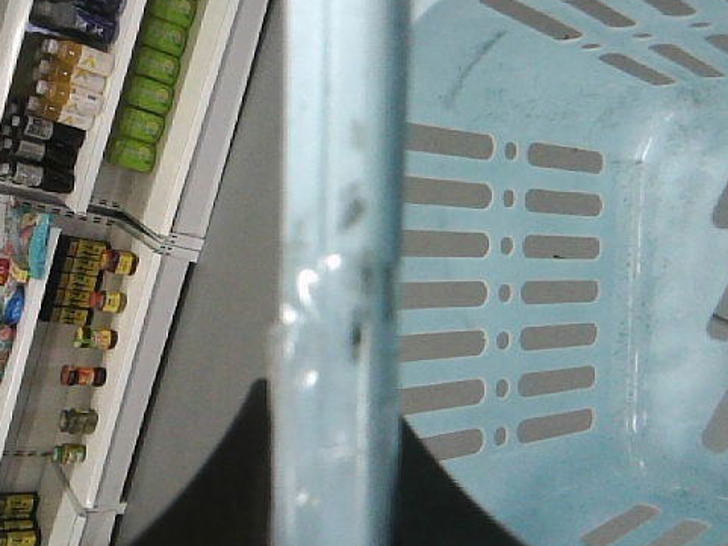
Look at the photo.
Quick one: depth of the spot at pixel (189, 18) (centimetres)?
That's 205.8 cm.
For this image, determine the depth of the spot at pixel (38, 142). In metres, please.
Roughly 1.898 m.
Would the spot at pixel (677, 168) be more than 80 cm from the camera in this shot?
No
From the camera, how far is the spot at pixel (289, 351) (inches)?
About 3.3 in from the camera.
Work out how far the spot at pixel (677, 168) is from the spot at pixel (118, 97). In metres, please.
The distance is about 1.793 m.
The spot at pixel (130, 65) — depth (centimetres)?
That's 200.8 cm.
